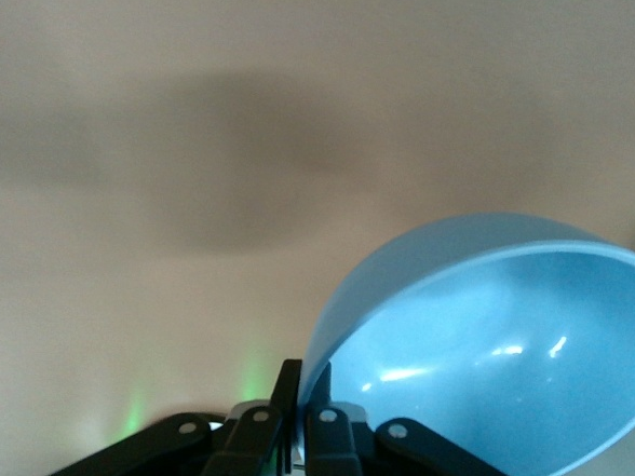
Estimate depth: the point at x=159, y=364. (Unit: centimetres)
42.9 cm
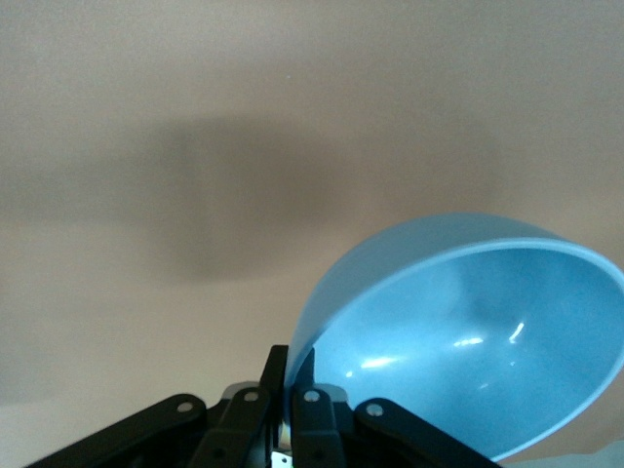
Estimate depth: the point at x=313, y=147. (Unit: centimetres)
24.9 cm
